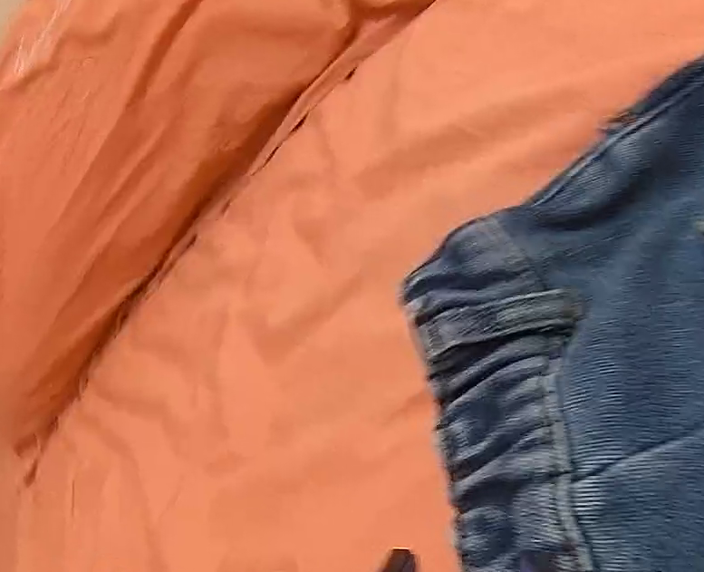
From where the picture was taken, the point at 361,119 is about 0.48m away.
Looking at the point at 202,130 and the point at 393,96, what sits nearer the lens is the point at 393,96.
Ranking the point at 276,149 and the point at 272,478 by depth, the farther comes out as the point at 276,149.
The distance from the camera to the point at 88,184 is 0.58m.
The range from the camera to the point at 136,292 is 0.65m.
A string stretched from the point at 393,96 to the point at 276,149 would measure 0.15m.
